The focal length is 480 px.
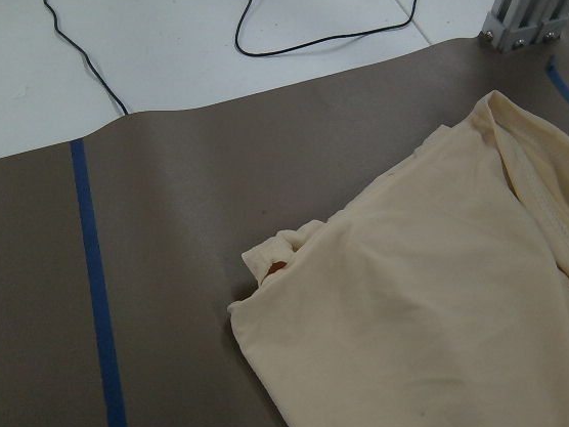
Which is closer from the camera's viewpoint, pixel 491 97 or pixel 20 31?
pixel 491 97

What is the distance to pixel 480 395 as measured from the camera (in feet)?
0.883

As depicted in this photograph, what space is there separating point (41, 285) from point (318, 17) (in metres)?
0.485

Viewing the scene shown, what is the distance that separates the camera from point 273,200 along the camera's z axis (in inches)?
13.70

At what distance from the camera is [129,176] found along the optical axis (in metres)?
0.363

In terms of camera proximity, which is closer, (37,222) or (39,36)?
(37,222)

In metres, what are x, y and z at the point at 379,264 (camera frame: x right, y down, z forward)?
(0.063, 0.034, 0.316)

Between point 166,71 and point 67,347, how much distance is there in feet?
1.266

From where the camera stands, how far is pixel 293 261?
0.307 m

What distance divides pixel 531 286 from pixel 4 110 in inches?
22.25

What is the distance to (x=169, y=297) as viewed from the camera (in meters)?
0.309

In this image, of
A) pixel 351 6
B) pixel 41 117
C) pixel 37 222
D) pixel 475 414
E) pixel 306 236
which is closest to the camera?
pixel 475 414

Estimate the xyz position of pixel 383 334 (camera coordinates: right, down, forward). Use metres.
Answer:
(0.061, 0.074, 0.291)

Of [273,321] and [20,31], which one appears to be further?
[20,31]

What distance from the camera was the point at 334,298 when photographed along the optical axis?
30.5 centimetres

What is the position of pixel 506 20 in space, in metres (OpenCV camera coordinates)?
(0.188, -0.163, 0.400)

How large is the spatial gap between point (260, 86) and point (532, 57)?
289 mm

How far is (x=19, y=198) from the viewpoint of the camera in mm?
355

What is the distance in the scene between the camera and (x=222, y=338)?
29.3cm

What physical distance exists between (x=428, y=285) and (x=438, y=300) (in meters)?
0.012

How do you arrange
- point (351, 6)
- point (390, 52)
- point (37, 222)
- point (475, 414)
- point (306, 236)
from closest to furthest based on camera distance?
point (475, 414), point (306, 236), point (37, 222), point (390, 52), point (351, 6)

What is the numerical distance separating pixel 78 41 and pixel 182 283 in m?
0.448

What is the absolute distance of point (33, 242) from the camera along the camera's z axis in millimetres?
334
